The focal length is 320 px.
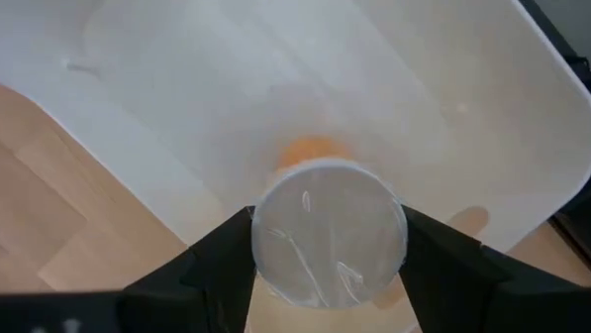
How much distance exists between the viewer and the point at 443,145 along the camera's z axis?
0.18 m

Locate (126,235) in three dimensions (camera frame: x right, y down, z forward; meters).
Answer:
(-0.098, 0.040, 0.183)

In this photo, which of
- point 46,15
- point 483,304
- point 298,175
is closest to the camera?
point 483,304

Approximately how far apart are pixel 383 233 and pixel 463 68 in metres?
0.12

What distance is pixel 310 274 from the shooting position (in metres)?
0.09

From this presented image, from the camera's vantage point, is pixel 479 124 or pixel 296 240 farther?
pixel 479 124

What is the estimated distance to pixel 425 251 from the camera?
0.08m

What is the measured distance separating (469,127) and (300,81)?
0.313ft

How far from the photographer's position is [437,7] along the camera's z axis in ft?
0.53

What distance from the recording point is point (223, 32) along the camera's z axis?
0.17 meters

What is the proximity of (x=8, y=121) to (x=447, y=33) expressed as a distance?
0.24 m

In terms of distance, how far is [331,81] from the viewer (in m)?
0.17

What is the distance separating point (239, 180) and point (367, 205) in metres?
0.10

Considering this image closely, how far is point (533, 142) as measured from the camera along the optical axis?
0.546 ft

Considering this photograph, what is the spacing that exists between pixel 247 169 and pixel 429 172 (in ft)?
0.33

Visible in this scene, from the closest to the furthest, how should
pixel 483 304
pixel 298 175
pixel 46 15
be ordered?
pixel 483 304 → pixel 298 175 → pixel 46 15

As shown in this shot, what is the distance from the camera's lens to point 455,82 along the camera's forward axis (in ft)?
0.56

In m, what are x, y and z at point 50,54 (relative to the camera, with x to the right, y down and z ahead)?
(-0.129, -0.059, 0.167)

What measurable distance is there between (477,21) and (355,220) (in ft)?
0.44

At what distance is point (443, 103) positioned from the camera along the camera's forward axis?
0.17 m

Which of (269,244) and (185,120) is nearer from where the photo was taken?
(269,244)

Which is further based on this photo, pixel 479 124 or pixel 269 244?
pixel 479 124

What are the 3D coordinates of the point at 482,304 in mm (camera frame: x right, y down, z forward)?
(37, 27, 62)
